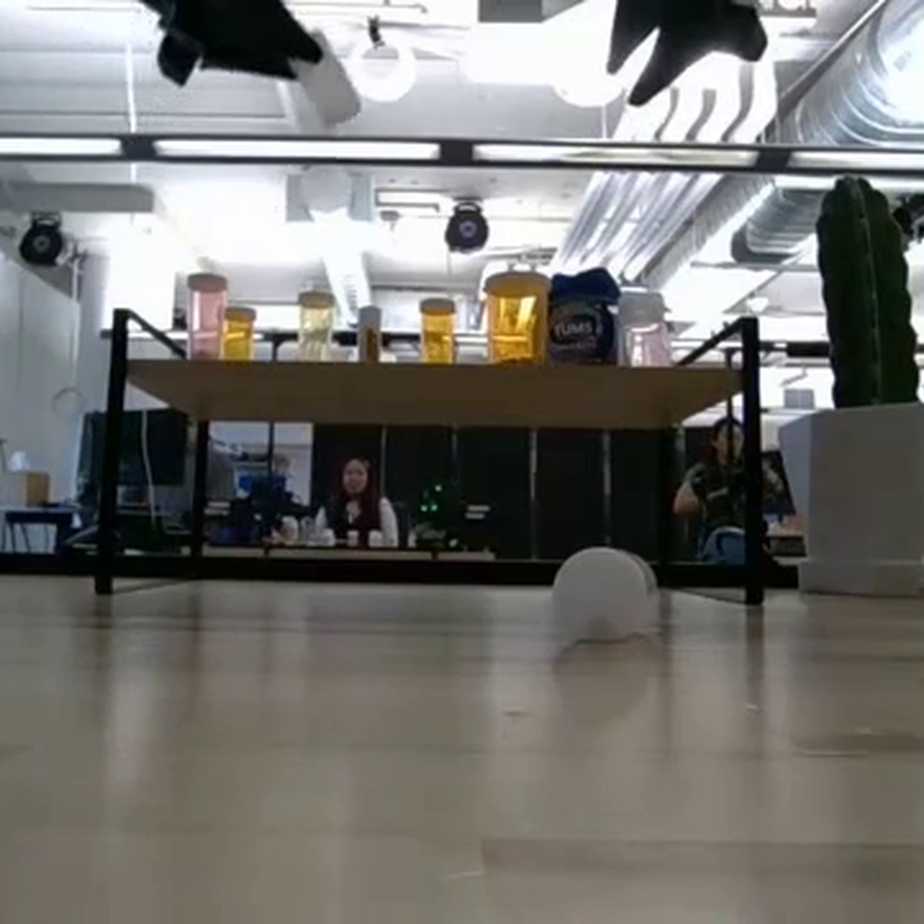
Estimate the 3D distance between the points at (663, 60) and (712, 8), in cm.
4.4
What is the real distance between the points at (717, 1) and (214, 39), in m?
0.35
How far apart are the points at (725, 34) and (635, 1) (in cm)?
7.6
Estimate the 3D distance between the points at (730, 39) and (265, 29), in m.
0.31
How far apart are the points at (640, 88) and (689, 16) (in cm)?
5.5
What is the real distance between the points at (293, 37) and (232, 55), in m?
0.05
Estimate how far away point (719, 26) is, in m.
0.55
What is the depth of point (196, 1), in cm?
55.5
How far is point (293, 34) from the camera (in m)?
0.58
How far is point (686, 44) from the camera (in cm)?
55.4
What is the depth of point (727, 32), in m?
0.55
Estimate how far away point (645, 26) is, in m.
0.52
